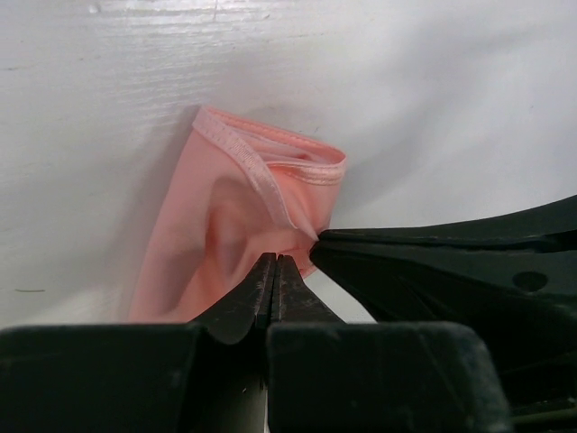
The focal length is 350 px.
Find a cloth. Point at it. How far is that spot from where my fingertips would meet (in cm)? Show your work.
Where the fingertips would meet: pixel (277, 260), depth ≈ 14.9 cm
Cloth: pixel (253, 189), depth ≈ 14.1 cm
Ahead = object depth - fingertip depth = 14.1 - 14.9 = -0.8 cm
Right of the fingertips ≈ -0.9 cm
Down from the fingertips ≈ -2.9 cm
Total distance = √(ahead² + right² + down²) = √((-0.8)² + (-0.9)² + (-2.9)²) = 3.1 cm
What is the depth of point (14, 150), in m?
0.109
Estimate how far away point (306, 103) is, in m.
0.168
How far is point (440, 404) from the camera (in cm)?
2.9
